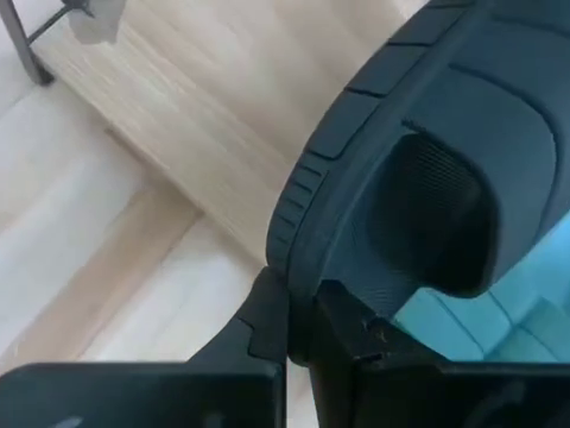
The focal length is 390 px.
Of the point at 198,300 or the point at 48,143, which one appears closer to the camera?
the point at 48,143

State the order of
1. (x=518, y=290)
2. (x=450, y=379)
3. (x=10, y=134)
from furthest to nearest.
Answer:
(x=518, y=290) > (x=10, y=134) > (x=450, y=379)

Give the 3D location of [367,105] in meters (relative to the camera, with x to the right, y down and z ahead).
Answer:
(0.021, -0.028, 0.101)

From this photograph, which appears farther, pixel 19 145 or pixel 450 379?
pixel 19 145

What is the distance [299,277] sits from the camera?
0.092 meters

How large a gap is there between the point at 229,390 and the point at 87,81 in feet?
0.640

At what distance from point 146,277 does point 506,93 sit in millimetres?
213

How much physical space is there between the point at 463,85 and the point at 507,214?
3.9 centimetres

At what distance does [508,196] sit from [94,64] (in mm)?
188

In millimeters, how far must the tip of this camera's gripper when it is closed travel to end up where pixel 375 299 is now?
59

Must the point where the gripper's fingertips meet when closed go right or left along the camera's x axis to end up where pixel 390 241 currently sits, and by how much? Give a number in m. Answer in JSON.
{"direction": "right", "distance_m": 0.037}

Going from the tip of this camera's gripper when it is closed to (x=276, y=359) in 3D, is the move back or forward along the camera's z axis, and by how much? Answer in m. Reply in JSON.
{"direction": "back", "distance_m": 0.050}

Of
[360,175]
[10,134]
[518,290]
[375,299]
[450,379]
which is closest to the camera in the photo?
[450,379]

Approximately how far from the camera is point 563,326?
258mm

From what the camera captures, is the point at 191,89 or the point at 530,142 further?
the point at 191,89

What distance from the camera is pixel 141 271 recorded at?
0.239 m

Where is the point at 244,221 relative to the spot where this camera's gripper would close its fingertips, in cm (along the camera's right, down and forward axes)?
(-2.7, -1.4, 11.5)

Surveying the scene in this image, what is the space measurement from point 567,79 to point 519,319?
177mm

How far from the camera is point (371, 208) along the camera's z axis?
135 mm

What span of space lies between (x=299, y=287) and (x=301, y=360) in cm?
1.9

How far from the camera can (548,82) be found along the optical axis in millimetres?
107

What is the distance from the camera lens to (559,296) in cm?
32.0

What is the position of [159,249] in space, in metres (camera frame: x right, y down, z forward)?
(-0.081, 0.023, 0.244)

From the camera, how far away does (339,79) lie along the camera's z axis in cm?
25.6

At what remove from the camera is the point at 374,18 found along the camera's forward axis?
270mm

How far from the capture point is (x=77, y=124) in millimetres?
222

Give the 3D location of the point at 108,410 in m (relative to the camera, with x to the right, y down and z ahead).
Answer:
(-0.017, 0.019, 0.035)
